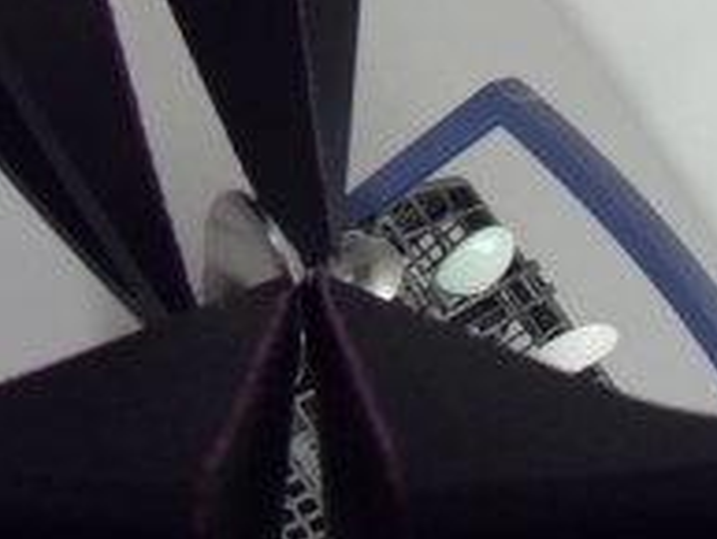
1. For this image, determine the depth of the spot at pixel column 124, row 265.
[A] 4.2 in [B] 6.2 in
A
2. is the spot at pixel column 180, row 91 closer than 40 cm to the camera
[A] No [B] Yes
A
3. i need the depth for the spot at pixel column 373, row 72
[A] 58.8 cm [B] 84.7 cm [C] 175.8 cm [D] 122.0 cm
A
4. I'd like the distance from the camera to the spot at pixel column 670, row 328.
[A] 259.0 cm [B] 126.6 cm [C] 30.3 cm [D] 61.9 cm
D
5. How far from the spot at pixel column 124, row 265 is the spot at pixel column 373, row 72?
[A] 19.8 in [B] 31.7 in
A
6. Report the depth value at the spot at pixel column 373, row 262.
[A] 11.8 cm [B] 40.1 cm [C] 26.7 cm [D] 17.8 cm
C
